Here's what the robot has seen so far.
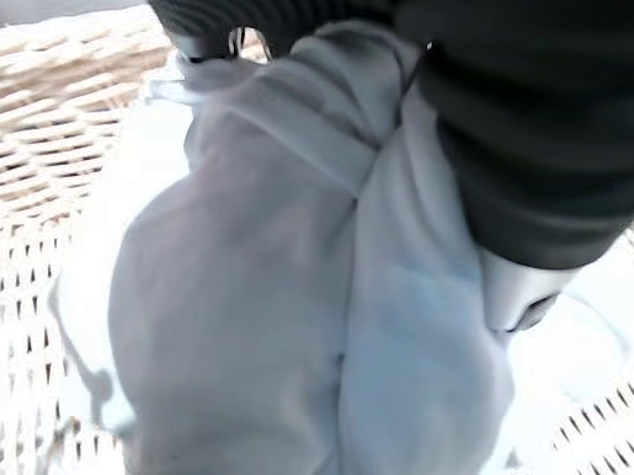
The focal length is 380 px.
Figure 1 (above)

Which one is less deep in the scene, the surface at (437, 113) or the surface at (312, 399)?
the surface at (437, 113)

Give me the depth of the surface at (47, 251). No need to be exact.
7 in

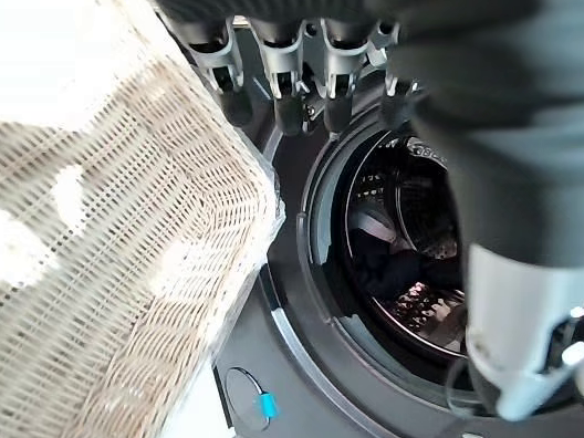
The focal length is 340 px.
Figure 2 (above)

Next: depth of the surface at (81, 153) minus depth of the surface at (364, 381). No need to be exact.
-6 in

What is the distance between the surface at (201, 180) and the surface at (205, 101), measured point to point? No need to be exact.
3 in

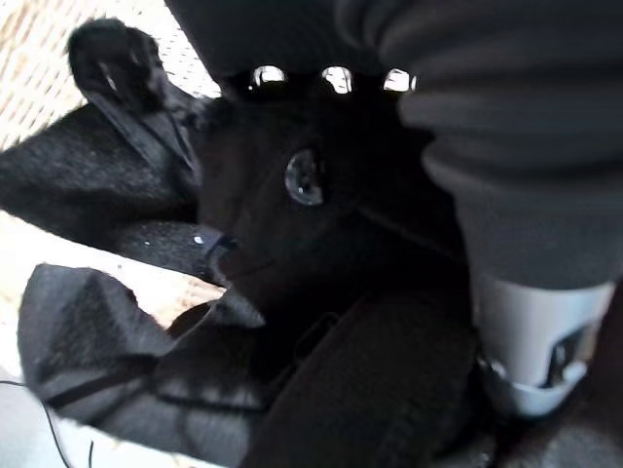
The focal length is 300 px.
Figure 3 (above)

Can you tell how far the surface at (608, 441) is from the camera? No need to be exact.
3 in

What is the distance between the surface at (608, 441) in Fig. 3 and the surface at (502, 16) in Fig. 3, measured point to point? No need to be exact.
4 in

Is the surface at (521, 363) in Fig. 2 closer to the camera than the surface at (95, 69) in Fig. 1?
yes

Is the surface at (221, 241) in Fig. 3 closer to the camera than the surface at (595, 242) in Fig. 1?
no

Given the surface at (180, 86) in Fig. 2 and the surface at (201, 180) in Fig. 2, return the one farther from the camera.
the surface at (201, 180) in Fig. 2

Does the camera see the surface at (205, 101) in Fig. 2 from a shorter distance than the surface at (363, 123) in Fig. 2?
yes

